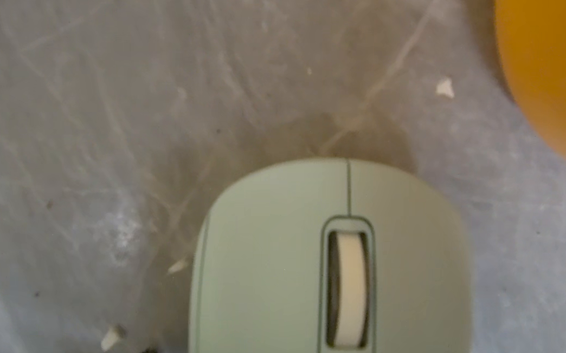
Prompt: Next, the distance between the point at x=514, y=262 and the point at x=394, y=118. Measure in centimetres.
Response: 5 centimetres

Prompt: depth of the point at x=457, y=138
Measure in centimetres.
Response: 9 centimetres

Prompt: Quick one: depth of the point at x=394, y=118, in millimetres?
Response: 86 millimetres

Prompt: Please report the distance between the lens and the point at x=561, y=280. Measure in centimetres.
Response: 10 centimetres

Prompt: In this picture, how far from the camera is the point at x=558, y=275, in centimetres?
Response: 10 centimetres

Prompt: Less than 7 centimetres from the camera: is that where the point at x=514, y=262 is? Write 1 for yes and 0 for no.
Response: 0

